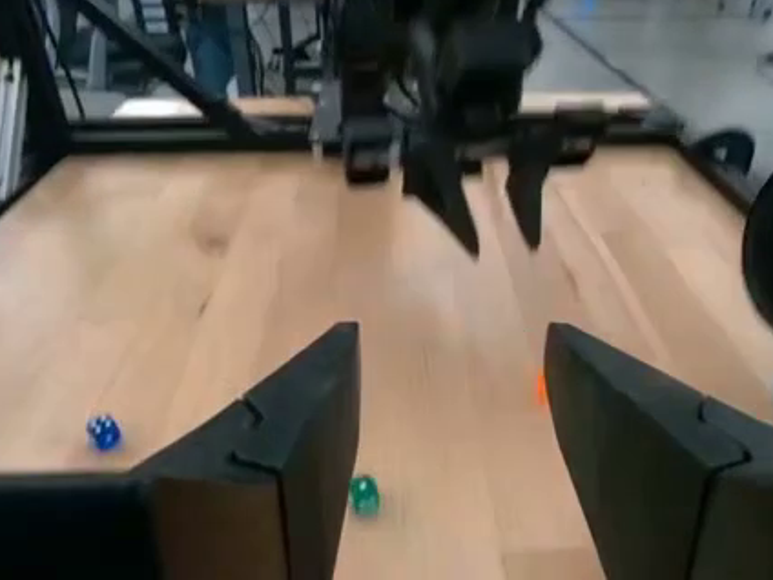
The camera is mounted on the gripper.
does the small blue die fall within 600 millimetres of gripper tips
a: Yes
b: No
a
